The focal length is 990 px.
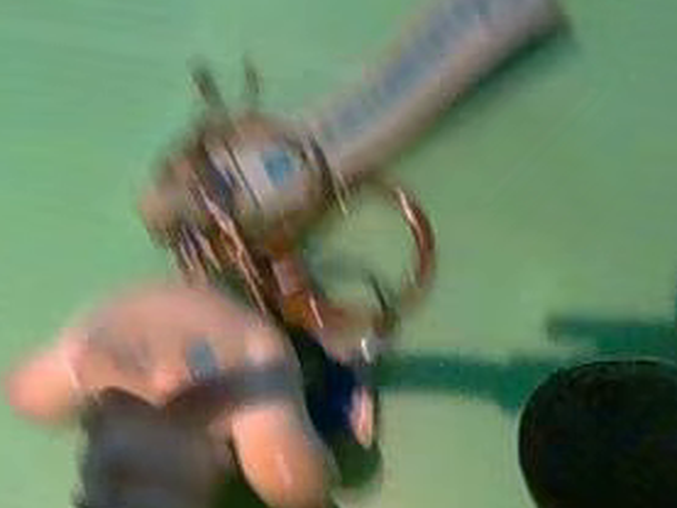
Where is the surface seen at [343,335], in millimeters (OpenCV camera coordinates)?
(0, 12, 141)

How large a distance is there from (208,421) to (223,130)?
0.05m

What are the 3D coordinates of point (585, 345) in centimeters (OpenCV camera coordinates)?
(3.2, 1.3, 13.7)

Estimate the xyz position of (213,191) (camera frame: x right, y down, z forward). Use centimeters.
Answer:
(-1.9, -0.9, 14.8)

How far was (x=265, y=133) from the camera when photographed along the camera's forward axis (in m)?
0.15

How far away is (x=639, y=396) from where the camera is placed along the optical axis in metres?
0.10

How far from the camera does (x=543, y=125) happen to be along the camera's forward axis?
0.15m

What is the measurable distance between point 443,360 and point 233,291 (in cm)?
3.1

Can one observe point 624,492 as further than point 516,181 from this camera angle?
No

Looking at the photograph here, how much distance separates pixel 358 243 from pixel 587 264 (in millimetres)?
31

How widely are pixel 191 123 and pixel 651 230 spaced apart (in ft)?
0.22

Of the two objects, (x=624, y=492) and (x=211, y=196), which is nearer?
(x=624, y=492)

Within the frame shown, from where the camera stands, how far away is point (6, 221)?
0.516 feet

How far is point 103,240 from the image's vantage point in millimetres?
152

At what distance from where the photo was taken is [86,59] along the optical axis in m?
0.16

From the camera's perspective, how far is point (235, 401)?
0.422 ft

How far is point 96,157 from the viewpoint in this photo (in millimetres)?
158

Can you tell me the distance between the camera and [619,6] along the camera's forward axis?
15.1cm

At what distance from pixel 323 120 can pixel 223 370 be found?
4.2cm
